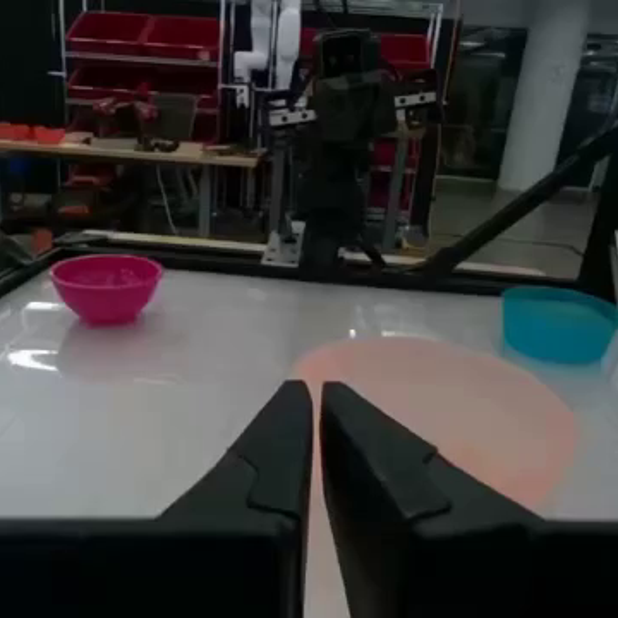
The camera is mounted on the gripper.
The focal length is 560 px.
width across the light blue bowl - 10.9 centimetres
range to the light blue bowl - 56.4 centimetres
